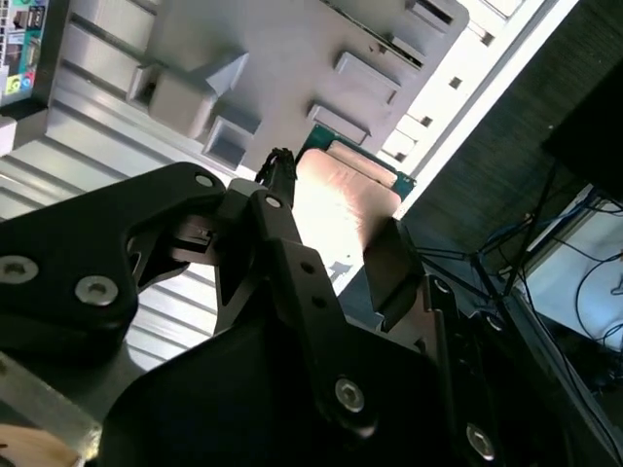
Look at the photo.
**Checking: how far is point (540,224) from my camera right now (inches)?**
Its depth is about 44.5 in.

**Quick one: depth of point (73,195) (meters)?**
Estimated at 0.398 m.

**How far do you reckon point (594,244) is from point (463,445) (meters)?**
Around 1.454 m, point to point.

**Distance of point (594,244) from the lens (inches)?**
Roughly 48.1 in from the viewpoint.

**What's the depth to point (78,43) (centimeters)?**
Looks like 32.3 cm.

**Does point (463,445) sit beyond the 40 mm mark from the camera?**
Yes.

